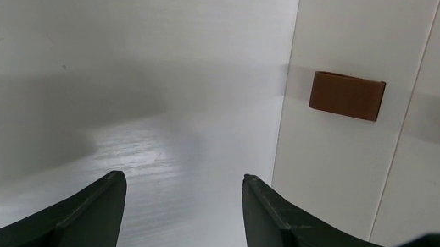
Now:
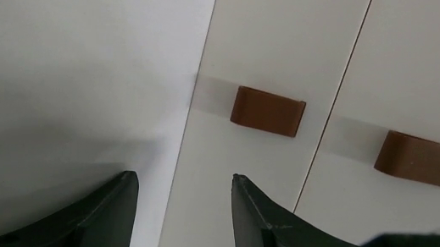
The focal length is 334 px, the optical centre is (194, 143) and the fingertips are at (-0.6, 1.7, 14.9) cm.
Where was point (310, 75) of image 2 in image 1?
[389, 54]
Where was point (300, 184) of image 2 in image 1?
[384, 174]
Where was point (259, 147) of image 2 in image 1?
[343, 133]
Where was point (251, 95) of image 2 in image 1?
[325, 79]
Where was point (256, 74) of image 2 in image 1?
[335, 59]
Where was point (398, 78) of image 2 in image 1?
out of view
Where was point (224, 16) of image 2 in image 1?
[307, 9]
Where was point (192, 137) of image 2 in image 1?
[286, 125]
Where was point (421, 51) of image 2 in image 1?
out of view
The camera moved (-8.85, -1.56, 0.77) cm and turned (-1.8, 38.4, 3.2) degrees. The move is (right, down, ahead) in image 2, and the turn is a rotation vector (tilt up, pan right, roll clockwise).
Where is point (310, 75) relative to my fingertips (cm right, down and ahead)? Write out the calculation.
Match in image 1: (389, 54)
Lens distortion: small
Corrected for the turn = (389, 54) rotated by (1.8, -38.4, -3.2) degrees = (142, 51)
Parallax in x = 142 - 310 = -168 px
Pixels from centre = 142 - 194 = -52 px
Depth = (focal length * move right - pixels from centre * move ahead) / parallax = (334 * (-8.85) - (-52) * 0.77) / (-168) = (-2955.9 - (-40.04)) / (-168) = -2915.86 / (-168) = 17.4 cm
Right of the camera = (x - centre x) * depth / focal length = (310 - 194) * 17.4 / 334 = 6.0 cm
Down from the camera = (y - centre y) * depth / focal length = (75 - 143) * 17.4 / 334 = -3.5 cm
Offset = (right, down, depth) - fingertips = (6.0, -3.5, 17.4) - (-0.6, 1.7, 14.9) = (6.6, -5.2, 2.5) cm
Between the fingers? no
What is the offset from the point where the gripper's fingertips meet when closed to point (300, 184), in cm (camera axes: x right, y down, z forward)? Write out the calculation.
Match in image 1: (384, 174)
Lens distortion: small
Corrected for the turn = (384, 174) rotated by (1.8, -38.4, -3.2) degrees = (143, 157)
Parallax in x = 143 - 300 = -157 px
Pixels from centre = 143 - 194 = -51 px
Depth = (focal length * move right - pixels from centre * move ahead) / parallax = (334 * (-8.85) - (-51) * 0.77) / (-157) = (-2955.9 - (-39.27)) / (-157) = -2916.63 / (-157) = 18.6 cm
Right of the camera = (x - centre x) * depth / focal length = (300 - 194) * 18.6 / 334 = 5.9 cm
Down from the camera = (y - centre y) * depth / focal length = (184 - 143) * 18.6 / 334 = 2.3 cm
Offset = (right, down, depth) - fingertips = (5.9, 2.3, 18.6) - (-0.6, 1.7, 14.9) = (6.5, 0.6, 3.7) cm
Between the fingers? no
